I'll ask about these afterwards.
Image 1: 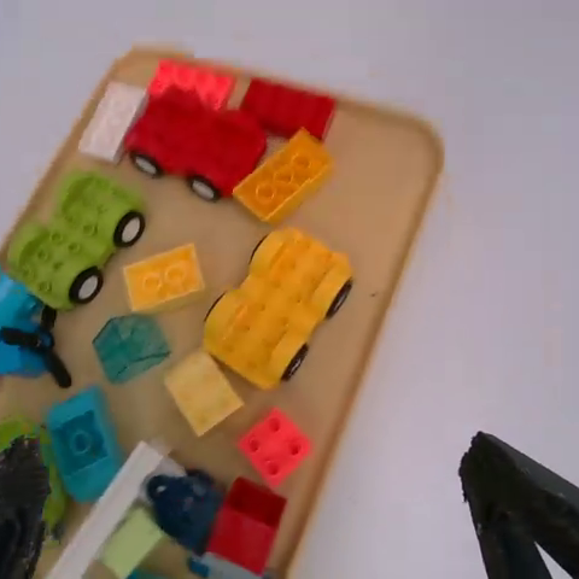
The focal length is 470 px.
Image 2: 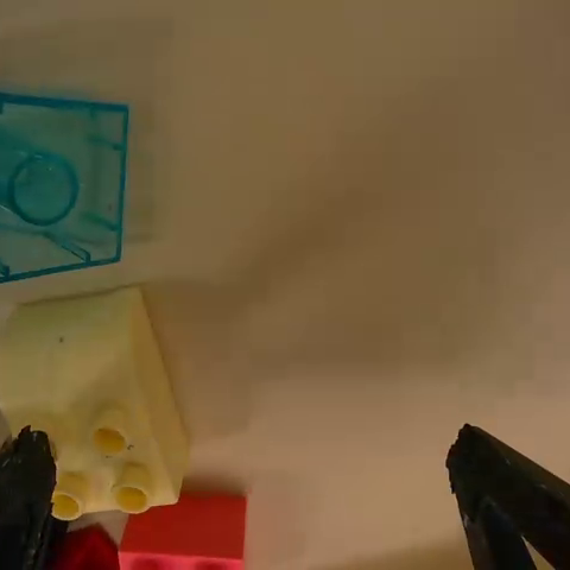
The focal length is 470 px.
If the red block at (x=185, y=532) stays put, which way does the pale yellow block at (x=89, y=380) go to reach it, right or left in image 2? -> right
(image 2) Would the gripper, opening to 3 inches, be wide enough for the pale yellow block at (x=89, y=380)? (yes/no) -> Yes
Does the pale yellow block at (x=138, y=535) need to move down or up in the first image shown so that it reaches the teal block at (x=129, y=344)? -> up
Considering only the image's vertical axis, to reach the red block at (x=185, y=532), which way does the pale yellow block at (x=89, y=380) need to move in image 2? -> down
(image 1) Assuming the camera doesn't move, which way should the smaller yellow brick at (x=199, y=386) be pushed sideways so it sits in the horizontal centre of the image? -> right
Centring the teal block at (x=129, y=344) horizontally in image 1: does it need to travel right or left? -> right
